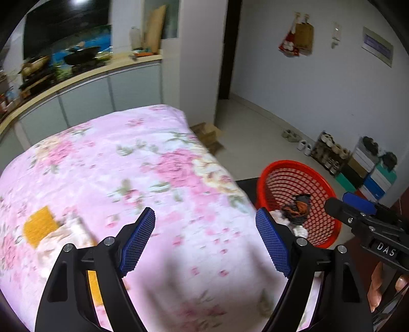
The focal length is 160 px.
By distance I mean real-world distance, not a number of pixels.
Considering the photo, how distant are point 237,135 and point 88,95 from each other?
4.443 ft

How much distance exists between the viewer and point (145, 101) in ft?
3.40

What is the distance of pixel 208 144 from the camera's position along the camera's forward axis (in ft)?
3.67

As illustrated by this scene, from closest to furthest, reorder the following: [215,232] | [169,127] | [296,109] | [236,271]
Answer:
[236,271]
[215,232]
[169,127]
[296,109]

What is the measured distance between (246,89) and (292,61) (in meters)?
0.84

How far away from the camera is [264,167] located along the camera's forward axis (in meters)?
1.26

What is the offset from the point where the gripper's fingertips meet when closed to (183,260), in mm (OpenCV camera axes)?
(-23, 66, 25)

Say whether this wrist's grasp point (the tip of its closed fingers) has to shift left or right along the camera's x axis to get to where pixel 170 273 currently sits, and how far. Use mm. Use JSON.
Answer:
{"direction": "left", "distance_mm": 37}

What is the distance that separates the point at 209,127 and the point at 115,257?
118.6cm

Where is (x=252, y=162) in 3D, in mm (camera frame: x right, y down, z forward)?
(404, -63, 1289)

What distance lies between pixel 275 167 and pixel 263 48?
2.00m

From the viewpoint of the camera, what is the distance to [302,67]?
1221 mm

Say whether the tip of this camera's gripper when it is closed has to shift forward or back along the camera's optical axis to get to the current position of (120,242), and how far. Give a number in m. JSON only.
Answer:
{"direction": "back", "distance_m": 0.062}

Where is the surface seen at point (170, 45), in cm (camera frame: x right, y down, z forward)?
(-20.4, -76.0, 72.9)

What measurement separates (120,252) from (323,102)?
1943 millimetres

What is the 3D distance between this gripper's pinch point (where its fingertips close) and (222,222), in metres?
0.07

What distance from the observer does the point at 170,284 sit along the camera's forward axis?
13.4cm

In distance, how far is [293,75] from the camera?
4.501 ft

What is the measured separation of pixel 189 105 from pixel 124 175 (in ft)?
2.88

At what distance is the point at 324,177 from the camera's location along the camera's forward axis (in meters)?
1.23

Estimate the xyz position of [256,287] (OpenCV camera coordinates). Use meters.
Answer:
(0.059, 0.132, 0.133)

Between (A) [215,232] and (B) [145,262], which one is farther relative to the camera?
(A) [215,232]

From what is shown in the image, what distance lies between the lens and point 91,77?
2.182 feet

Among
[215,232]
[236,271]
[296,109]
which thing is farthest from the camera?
[296,109]

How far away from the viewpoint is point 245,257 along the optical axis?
0.16m

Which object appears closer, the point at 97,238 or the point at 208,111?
the point at 97,238

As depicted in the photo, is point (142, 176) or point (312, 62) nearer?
point (142, 176)
